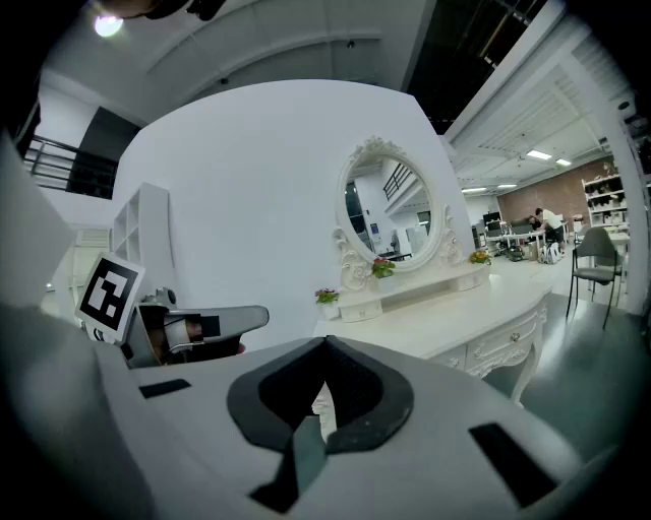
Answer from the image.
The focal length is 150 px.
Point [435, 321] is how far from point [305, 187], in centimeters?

Just about 79.3cm.

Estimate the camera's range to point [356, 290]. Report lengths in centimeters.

Point [356, 290] sits about 69.5cm away.

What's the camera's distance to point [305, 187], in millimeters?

It's roughly 731mm from the lens.

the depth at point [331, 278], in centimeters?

About 73.9cm from the camera.

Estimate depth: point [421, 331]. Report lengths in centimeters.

Approximately 38.8cm.

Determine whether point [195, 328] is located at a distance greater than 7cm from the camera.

yep

